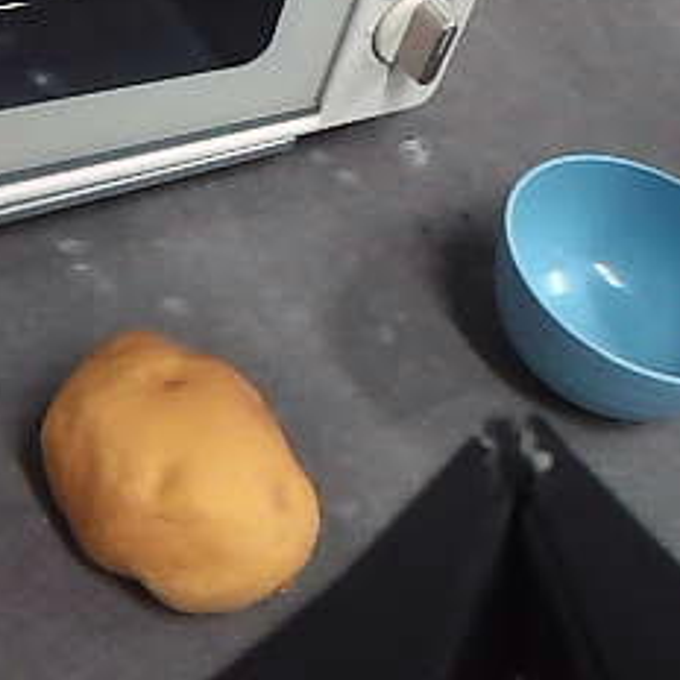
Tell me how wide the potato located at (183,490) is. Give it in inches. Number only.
2.5
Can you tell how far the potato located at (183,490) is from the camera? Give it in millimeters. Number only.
376
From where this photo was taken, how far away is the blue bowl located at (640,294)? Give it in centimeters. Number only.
56.5
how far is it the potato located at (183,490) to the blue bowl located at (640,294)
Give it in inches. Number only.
9.6
